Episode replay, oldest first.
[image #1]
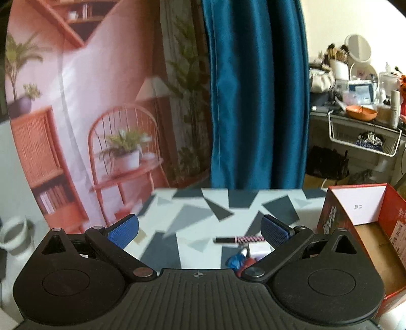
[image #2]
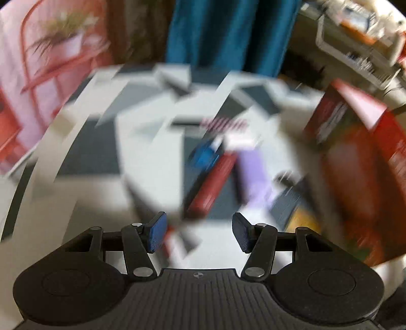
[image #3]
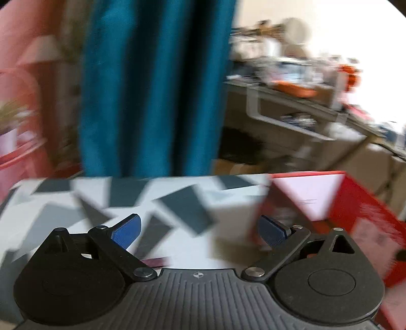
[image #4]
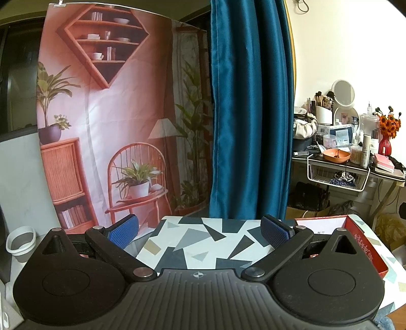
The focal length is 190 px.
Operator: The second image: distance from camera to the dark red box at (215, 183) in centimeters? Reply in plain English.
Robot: The camera is 23.5 centimetres from the dark red box at (215, 183).
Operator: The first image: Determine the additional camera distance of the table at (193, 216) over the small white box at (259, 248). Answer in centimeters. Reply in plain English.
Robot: Around 17.2 centimetres deeper.
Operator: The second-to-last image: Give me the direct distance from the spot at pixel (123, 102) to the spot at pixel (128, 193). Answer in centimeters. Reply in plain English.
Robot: Looks like 19.4 centimetres.
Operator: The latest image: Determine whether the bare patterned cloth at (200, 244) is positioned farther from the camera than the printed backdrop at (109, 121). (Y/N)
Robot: N
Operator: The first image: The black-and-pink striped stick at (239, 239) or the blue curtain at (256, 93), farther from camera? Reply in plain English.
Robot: It's the blue curtain.
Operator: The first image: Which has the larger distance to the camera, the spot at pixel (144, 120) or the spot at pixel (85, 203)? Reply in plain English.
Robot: The spot at pixel (144, 120) sits farther back.
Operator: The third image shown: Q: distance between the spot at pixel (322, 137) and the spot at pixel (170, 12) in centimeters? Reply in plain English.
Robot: Straight line: 60.0 centimetres.
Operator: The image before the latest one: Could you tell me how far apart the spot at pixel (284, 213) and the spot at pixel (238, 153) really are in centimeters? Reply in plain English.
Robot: About 74.4 centimetres.
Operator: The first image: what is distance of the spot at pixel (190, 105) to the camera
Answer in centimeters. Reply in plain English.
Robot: 120.5 centimetres from the camera.
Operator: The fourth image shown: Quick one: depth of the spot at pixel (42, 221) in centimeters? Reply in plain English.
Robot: It's 73.5 centimetres away.
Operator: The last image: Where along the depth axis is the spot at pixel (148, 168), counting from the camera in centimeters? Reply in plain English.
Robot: Estimated at 117.5 centimetres.
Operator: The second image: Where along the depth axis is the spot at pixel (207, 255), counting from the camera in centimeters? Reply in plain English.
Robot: That's 20.1 centimetres.
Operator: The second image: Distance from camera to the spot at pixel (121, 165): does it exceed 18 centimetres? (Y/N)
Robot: Y
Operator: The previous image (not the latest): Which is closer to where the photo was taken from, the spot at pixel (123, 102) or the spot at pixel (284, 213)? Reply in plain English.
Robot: Closer: the spot at pixel (284, 213)
